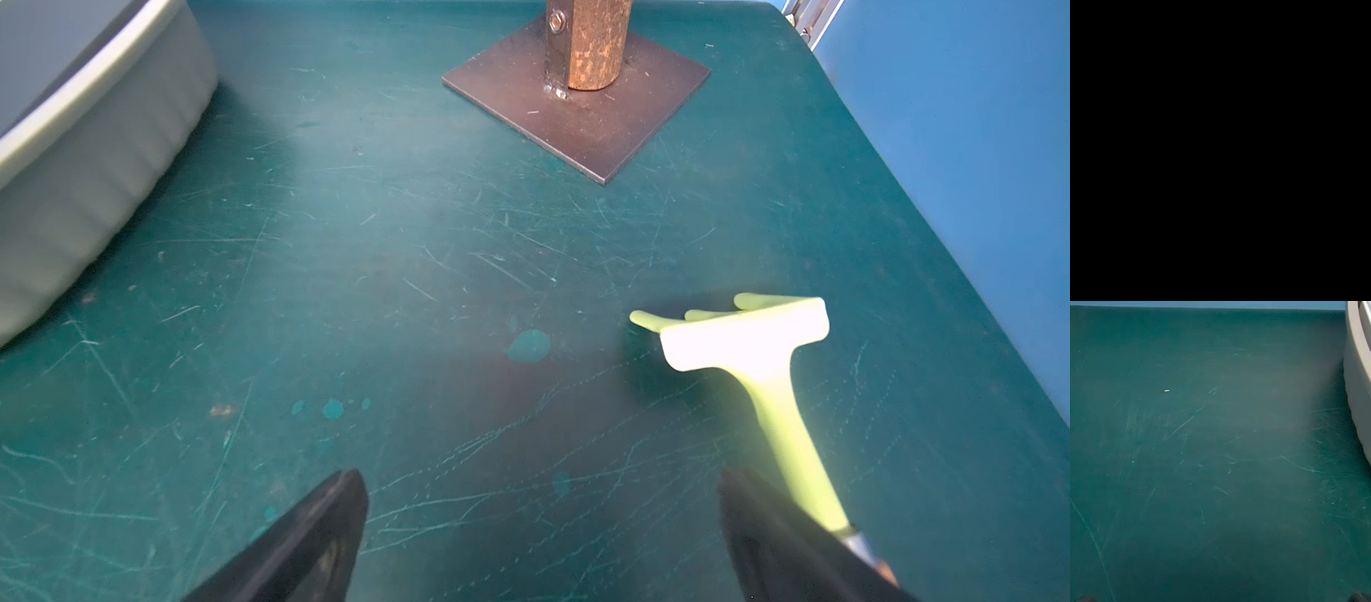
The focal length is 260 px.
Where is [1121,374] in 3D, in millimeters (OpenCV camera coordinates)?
(-106, -77, 273)

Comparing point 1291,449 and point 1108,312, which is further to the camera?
point 1108,312

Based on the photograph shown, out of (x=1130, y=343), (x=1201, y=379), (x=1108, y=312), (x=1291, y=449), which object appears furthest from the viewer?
(x=1108, y=312)

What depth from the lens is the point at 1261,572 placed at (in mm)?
158

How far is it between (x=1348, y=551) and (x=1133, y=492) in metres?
0.152

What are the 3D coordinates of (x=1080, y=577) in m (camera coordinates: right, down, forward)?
(-0.086, 0.072, 0.160)

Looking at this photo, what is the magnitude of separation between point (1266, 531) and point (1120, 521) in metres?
0.100

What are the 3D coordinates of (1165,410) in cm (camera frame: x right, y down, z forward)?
(-5.1, -3.6, 23.9)

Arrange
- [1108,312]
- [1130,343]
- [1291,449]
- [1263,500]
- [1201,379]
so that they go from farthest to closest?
1. [1108,312]
2. [1130,343]
3. [1201,379]
4. [1291,449]
5. [1263,500]

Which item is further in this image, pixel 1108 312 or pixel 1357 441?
pixel 1108 312

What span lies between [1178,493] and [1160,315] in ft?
0.853

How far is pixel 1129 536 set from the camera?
0.173 metres

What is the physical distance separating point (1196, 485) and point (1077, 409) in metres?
0.143

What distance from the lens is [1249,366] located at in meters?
0.273

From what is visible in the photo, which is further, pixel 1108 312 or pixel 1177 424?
pixel 1108 312

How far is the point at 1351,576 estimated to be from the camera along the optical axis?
0.154 m

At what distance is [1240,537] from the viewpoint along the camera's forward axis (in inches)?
6.70

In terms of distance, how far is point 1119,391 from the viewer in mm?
257

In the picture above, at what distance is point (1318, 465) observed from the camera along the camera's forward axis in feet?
0.652

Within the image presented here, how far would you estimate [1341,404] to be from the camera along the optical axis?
0.774 feet

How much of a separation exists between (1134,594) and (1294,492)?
0.120 m

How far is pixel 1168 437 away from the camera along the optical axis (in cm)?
22.0

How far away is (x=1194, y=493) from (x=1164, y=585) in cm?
5.9
